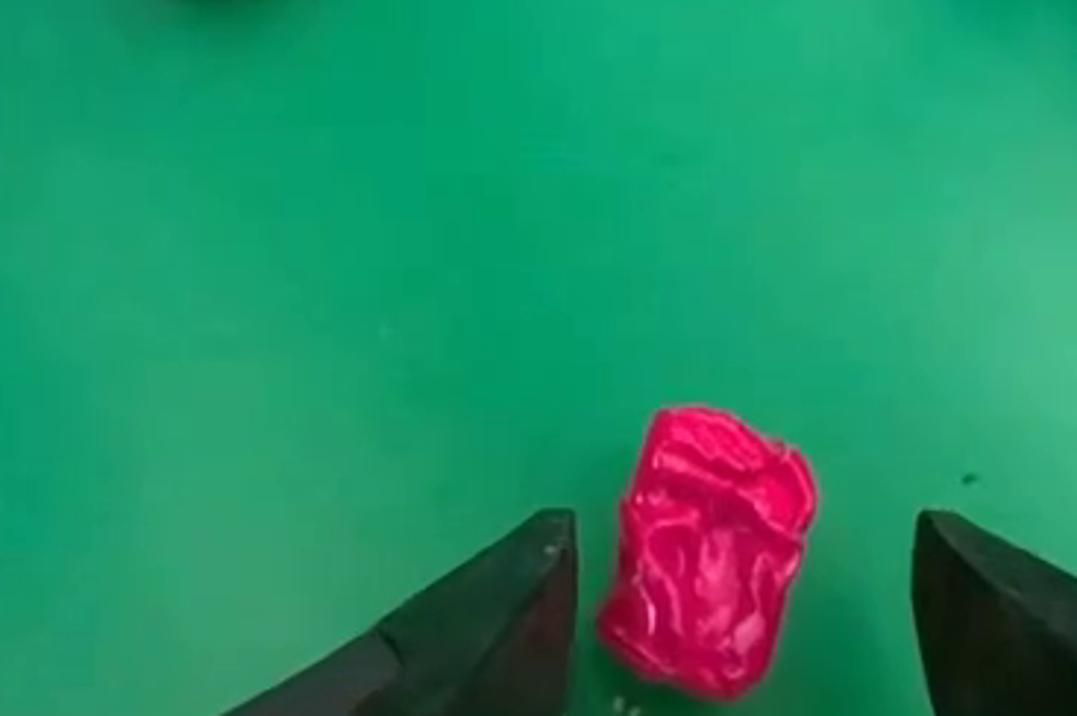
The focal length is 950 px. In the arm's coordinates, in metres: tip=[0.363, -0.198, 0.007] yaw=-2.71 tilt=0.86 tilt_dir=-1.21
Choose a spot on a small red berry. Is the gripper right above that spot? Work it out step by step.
Small red berry: pixel (708, 550)
Where the gripper would land: (756, 547)
Error right in the picture ~ -0.007 m
Error up in the picture ~ -0.002 m
Picture right, in the arm's axes = (cos(yaw), sin(yaw)) = (cos(-2.71), sin(-2.71)) = (-0.908, -0.418)
Picture up, in the arm's axes = (-sin(yaw), cos(yaw)) = (0.418, -0.908)
Move = error right * picture right + error up * picture up = -0.007 * (-0.908, -0.418) + (-0.002) * (0.418, -0.908) = (0.006, 0.005) m
Goal = tip + move = (0.363, -0.198) + (0.006, 0.005) = (0.369, -0.193) m
Length of the move = sqrt(0.006**2 + 0.005**2) = 0.008 m
Lined up (within 0.02 m)? 0.008 < 0.02, so yes
